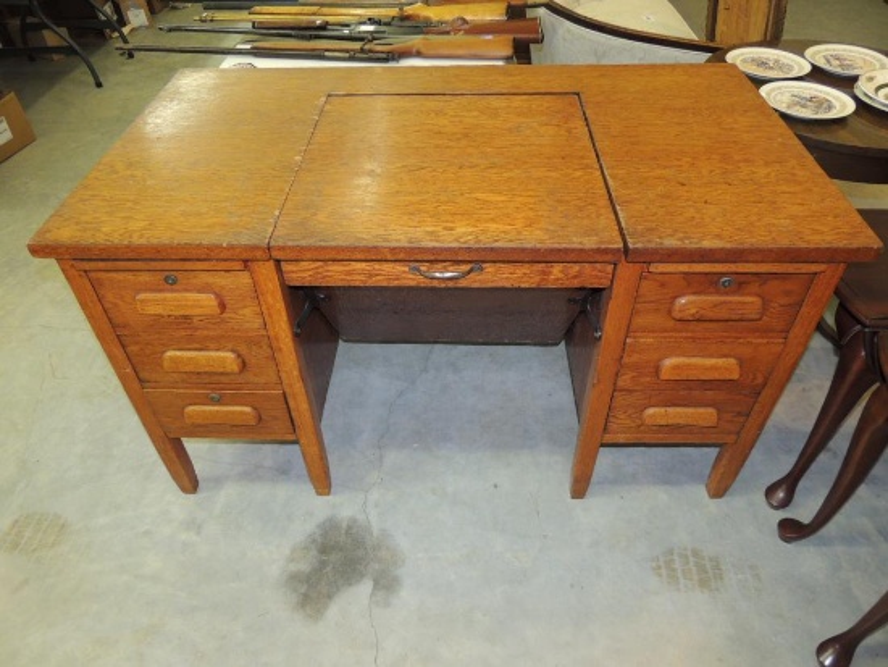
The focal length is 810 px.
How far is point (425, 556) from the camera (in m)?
1.82
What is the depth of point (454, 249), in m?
1.39
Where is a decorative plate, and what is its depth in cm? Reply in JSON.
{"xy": [808, 100], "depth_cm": 193.6}
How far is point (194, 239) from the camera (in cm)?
140.7
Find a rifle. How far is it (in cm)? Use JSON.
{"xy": [360, 49], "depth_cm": 241.5}
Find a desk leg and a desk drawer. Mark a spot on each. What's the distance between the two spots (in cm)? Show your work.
Desk leg: pixel (603, 372), depth ≈ 159.3 cm
Desk drawer: pixel (443, 275), depth ≈ 144.8 cm
Offset across the image ≈ 36.2 cm
Depth offset = 159.3 − 144.8 = 14.5 cm
Distance = √(offset across the image² + depth offset²) = √(36.2² + 14.5²) = 39.0 cm
